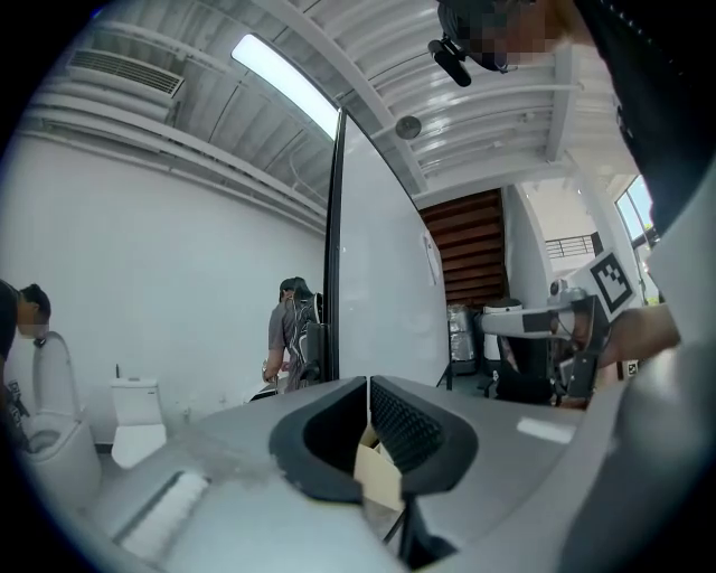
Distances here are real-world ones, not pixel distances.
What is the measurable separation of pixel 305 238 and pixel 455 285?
9.116 ft

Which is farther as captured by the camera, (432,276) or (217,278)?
(217,278)

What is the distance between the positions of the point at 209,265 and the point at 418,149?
7.479 ft

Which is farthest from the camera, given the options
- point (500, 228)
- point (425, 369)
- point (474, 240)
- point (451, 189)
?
point (474, 240)

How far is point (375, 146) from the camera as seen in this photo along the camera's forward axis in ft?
1.500

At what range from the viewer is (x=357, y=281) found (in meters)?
0.281

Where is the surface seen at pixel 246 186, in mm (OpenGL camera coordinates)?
(-1073, 946, -1227)

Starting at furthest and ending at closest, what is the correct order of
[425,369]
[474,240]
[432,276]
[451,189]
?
1. [474,240]
2. [451,189]
3. [432,276]
4. [425,369]

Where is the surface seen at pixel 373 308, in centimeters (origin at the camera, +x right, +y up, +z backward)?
(1.8, -3.7, -31.4)

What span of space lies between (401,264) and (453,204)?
84.26 inches

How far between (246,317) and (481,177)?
2.785 m

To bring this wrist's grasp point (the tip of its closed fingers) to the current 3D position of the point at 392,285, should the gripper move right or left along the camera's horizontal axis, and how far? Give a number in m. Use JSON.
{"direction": "right", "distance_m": 0.061}

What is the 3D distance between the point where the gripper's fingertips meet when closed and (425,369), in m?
0.576

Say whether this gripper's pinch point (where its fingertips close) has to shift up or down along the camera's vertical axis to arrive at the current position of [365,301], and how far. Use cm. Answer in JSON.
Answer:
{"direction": "up", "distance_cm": 3.1}

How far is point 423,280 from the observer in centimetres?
66.9

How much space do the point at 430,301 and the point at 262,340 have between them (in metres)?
1.629

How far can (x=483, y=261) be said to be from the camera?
2474mm

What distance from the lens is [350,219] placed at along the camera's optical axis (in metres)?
0.285

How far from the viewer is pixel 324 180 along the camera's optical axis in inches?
70.77

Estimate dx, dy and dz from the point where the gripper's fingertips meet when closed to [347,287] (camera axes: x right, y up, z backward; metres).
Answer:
(-0.032, 0.056, -0.146)

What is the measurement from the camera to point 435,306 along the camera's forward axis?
83.4 cm

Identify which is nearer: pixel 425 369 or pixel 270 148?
pixel 425 369

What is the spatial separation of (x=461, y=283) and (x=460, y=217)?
1.363 m

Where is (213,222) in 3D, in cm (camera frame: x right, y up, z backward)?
(-140.2, 62.5, -120.4)

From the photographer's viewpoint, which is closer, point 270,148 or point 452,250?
point 270,148

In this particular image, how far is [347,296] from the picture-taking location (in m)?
0.253

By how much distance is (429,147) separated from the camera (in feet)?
4.367
